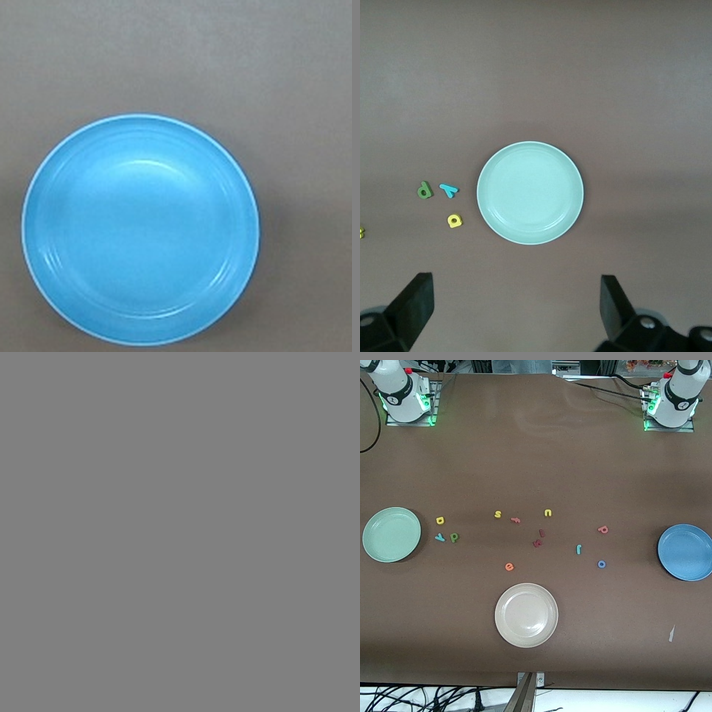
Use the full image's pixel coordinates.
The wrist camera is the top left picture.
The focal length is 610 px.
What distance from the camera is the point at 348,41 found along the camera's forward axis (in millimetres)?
505

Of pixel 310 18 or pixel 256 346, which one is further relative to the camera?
pixel 256 346

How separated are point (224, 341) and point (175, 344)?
45 millimetres

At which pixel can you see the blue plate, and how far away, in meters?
[139,228], 0.518 meters

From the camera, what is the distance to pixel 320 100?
511mm

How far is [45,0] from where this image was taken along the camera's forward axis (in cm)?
50.2

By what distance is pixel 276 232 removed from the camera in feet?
1.722

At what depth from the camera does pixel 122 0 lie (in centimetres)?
50.2

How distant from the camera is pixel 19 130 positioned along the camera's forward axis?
0.515 m

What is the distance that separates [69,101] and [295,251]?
0.232m

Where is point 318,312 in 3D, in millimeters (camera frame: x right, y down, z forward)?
(127, 122, 534)

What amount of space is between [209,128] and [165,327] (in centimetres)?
17.6

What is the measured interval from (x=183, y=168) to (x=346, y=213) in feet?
0.481

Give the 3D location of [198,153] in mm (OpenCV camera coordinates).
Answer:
(18, -18, 504)

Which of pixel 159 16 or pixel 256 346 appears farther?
pixel 256 346

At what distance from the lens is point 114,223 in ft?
1.699

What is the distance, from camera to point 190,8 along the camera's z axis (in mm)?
502
